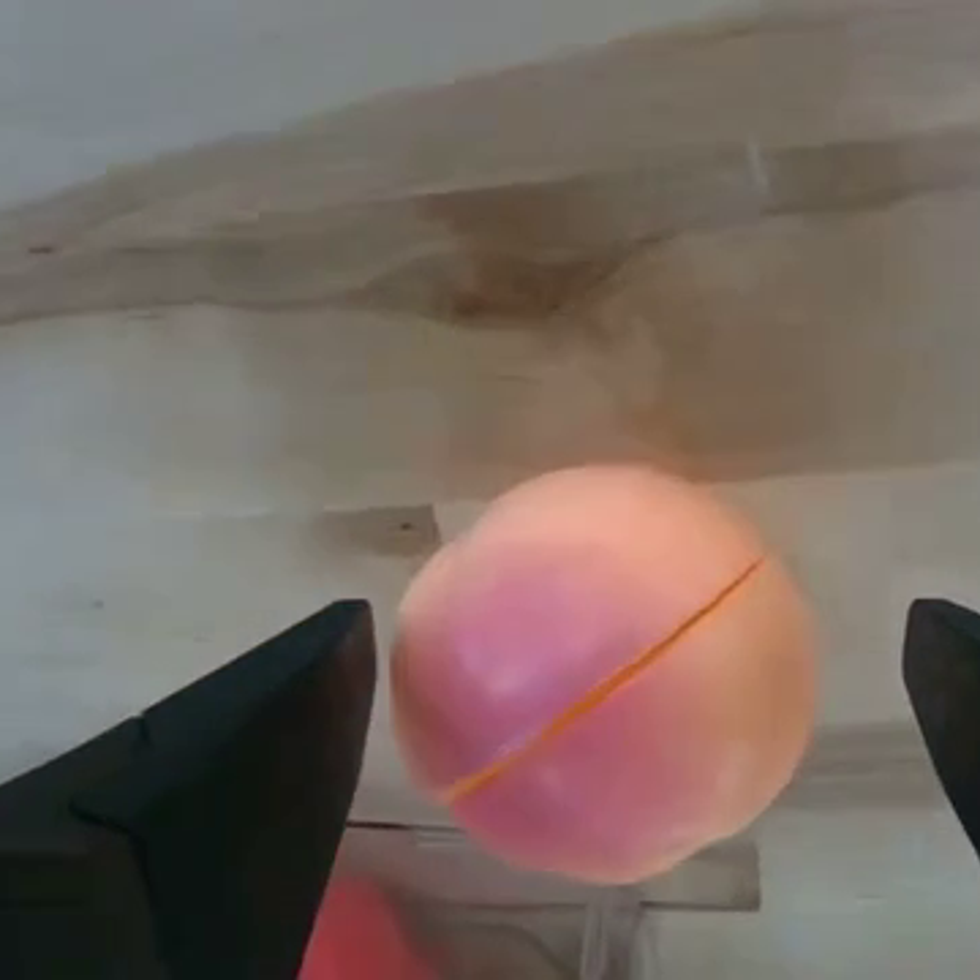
* **claw tip to the pink peach at (602, 706) distance:** 1.8 centimeters
